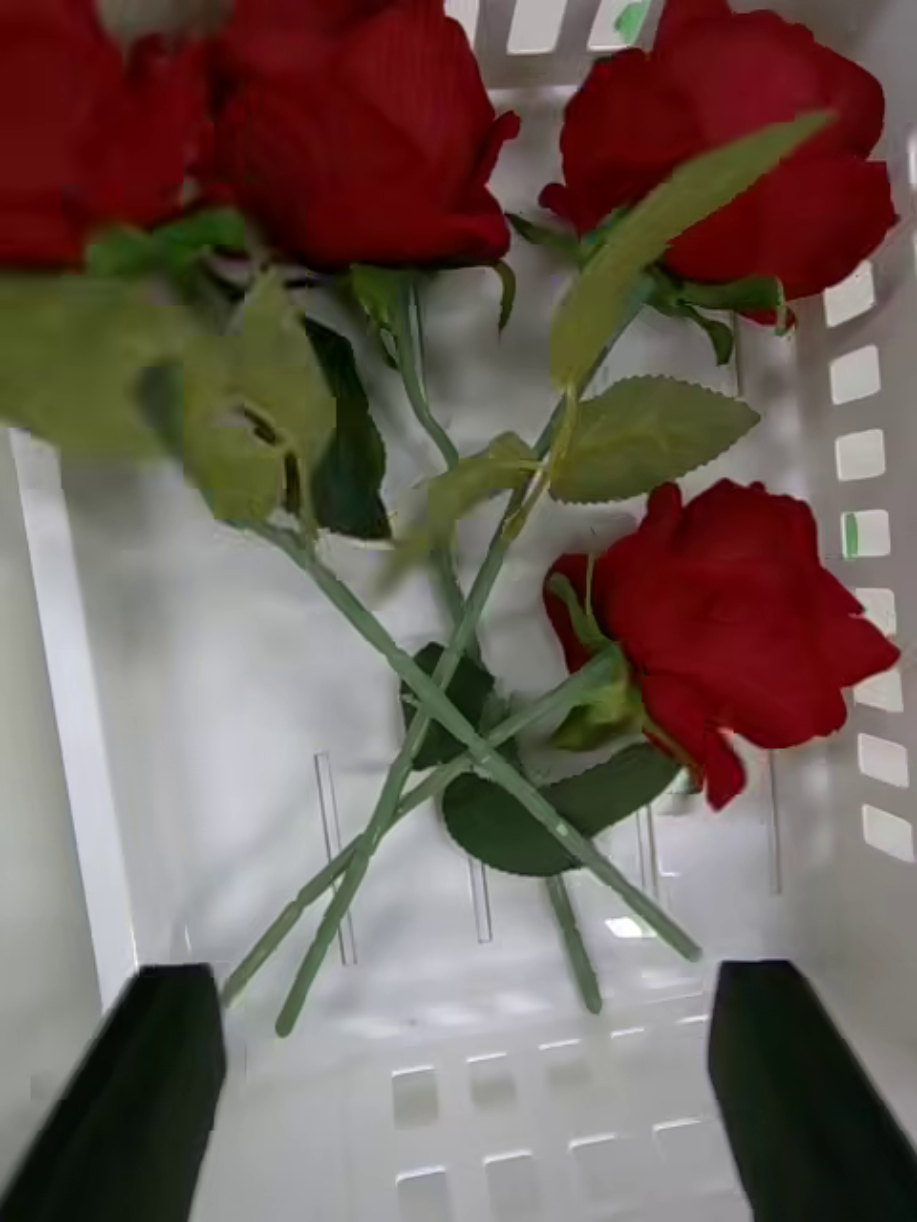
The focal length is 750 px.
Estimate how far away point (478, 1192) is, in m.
0.207
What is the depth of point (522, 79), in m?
0.236
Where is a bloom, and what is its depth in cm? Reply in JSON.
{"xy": [730, 604], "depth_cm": 19.6}
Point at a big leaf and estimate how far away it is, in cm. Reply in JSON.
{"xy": [635, 434], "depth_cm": 18.8}
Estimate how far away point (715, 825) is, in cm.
26.3
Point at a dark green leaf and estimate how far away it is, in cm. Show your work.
Location: (348, 482)
Endpoints: (341, 337), (352, 535)
Span in pixels = √((352 - 341)² + (535 - 337)²) = 198 px
True span ≈ 6.2 cm
Depth = focal length · true span / span in pixels = 750 · 6.2 / 198 = 23.5 cm
